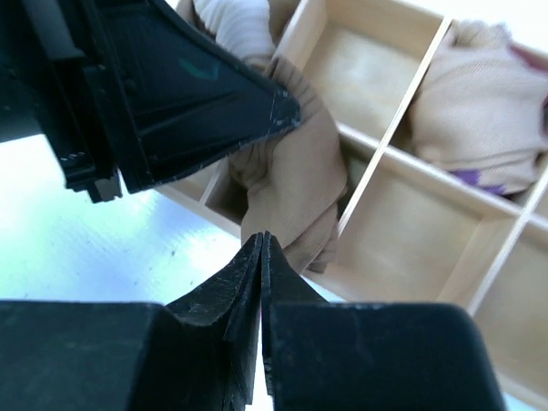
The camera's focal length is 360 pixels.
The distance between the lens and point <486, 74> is 16.7 cm.
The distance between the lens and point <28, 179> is 30.5 cm.
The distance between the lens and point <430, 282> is 22.7 cm.
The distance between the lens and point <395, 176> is 23.3 cm.
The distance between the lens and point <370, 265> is 23.6 cm.
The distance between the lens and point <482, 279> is 17.8 cm.
